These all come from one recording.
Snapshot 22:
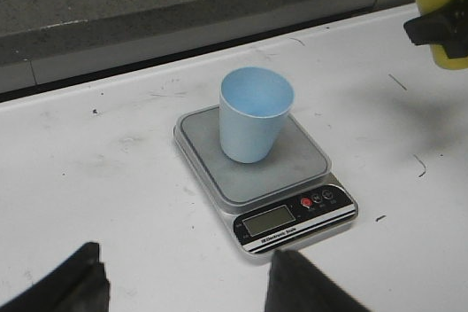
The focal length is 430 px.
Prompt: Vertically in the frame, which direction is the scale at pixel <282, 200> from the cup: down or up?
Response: down

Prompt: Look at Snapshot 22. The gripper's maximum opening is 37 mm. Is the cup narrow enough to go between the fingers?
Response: no

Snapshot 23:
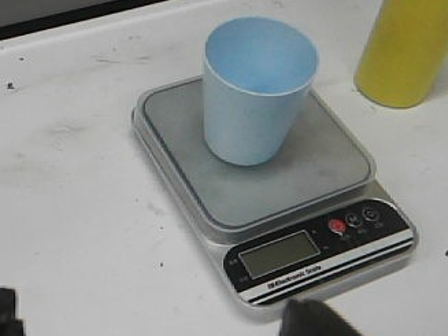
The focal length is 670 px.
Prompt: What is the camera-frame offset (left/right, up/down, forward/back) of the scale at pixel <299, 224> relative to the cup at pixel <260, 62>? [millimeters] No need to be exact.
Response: 27 mm to the right / 113 mm down / 2 mm forward

